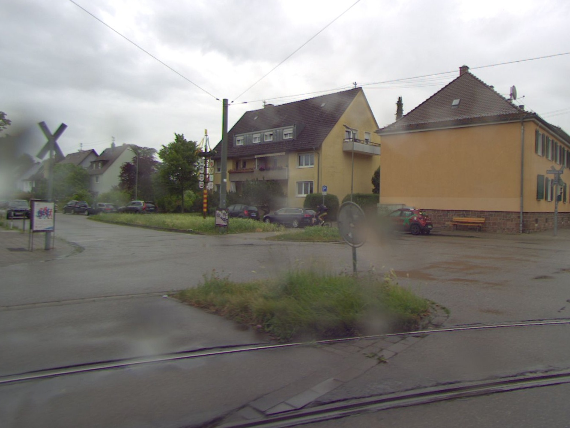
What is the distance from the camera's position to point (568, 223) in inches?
1302

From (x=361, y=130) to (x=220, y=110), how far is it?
26.0 m

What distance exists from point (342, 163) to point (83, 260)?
34047 millimetres

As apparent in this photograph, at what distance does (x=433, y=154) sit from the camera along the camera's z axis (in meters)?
28.2

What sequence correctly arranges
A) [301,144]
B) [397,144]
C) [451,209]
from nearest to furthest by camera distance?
[451,209], [397,144], [301,144]

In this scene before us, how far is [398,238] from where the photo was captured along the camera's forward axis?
17.8 metres

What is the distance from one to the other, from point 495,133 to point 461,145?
2163mm

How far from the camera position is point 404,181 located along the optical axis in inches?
1168

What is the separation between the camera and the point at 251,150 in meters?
46.7

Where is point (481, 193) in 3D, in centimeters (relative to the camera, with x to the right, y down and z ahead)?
(1251, -127, 2609)

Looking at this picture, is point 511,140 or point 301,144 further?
point 301,144

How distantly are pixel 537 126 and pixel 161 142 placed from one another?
3906 centimetres

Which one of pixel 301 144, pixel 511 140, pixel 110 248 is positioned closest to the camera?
pixel 110 248

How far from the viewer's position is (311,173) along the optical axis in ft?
135

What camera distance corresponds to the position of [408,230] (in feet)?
80.3

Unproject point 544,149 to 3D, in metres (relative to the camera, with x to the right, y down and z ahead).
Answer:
(17.37, -4.17, 27.18)

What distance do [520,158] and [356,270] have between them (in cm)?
2254

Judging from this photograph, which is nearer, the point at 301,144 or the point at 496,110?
the point at 496,110

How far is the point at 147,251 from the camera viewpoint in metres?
12.7

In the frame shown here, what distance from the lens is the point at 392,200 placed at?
29753mm

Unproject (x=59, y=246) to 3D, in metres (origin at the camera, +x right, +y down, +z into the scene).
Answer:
(-7.47, 1.02, 14.54)

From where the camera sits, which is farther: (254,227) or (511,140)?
(511,140)

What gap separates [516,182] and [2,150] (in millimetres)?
58034
